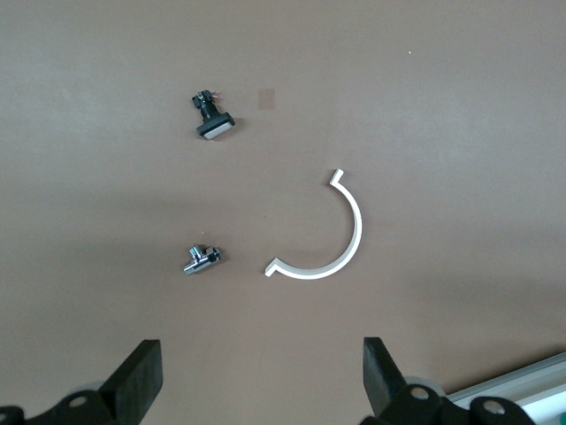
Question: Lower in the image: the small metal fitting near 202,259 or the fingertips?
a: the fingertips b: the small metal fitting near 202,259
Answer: a

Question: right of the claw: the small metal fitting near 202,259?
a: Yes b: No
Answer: b

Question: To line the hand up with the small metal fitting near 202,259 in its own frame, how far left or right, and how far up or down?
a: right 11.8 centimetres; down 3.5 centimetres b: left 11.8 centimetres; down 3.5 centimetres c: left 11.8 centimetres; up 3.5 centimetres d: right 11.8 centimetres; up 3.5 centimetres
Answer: b

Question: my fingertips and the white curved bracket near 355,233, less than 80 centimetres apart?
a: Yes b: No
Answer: a

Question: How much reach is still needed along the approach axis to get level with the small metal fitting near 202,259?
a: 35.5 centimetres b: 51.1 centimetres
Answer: a

